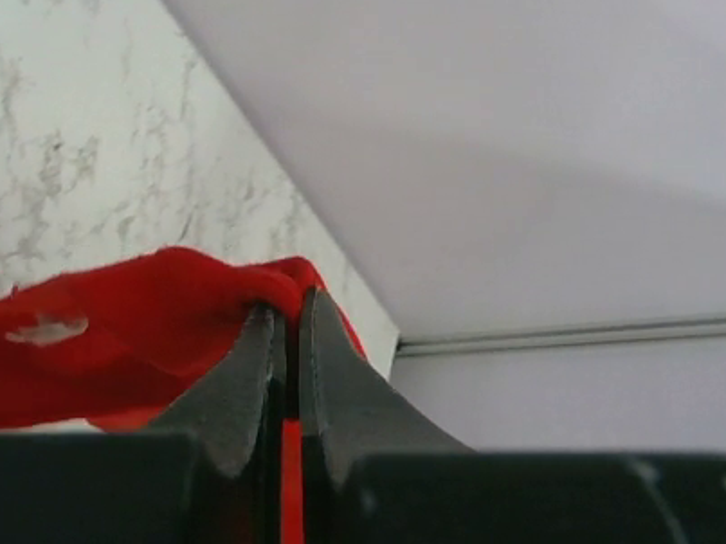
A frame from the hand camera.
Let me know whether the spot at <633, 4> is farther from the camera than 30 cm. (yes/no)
Yes
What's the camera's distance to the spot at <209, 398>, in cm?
8.9 cm
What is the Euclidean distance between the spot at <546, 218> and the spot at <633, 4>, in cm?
33.7 cm
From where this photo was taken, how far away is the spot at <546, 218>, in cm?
99.1 cm
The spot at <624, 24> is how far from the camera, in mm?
737 mm
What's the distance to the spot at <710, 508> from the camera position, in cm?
3.4 cm
